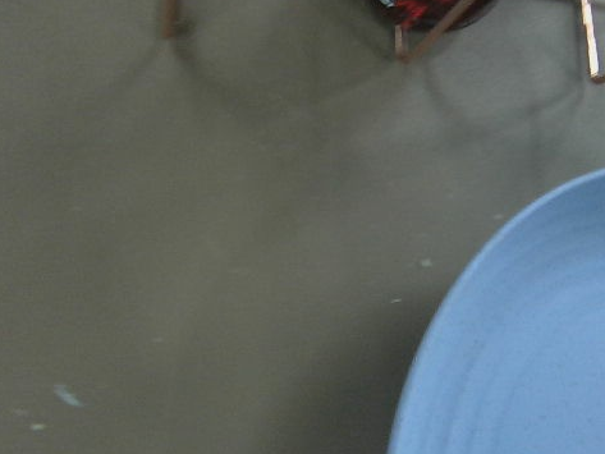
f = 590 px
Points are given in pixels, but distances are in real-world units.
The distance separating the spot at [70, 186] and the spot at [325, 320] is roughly 9.6cm.
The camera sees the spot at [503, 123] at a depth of 23.9cm.
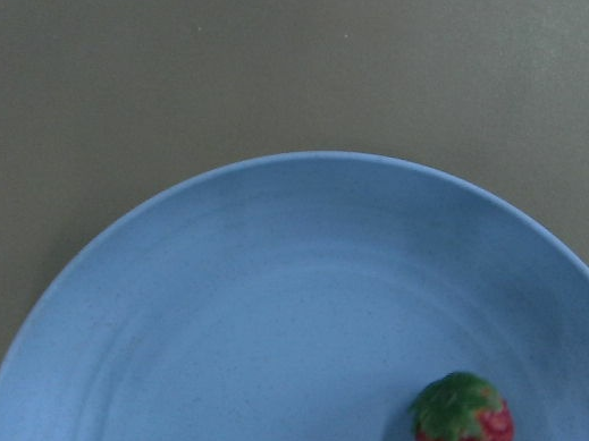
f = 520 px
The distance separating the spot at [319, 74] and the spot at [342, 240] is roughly 6.8cm.
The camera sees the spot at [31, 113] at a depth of 21.5cm.
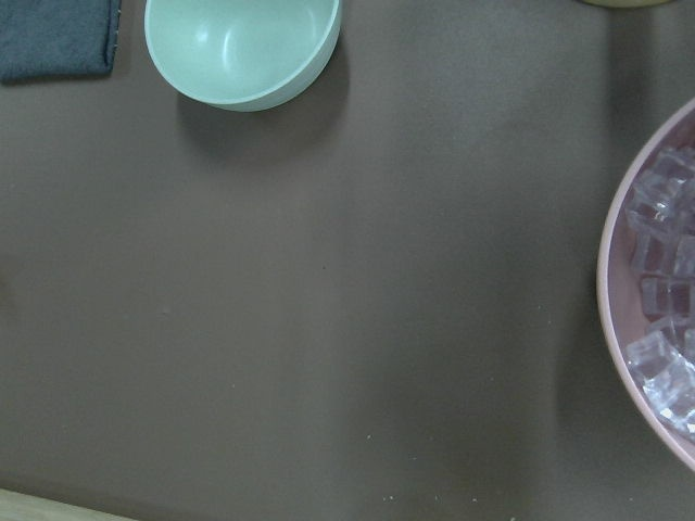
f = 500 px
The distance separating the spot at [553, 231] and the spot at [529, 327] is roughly 6.1cm.
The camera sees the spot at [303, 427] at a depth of 33.8cm.
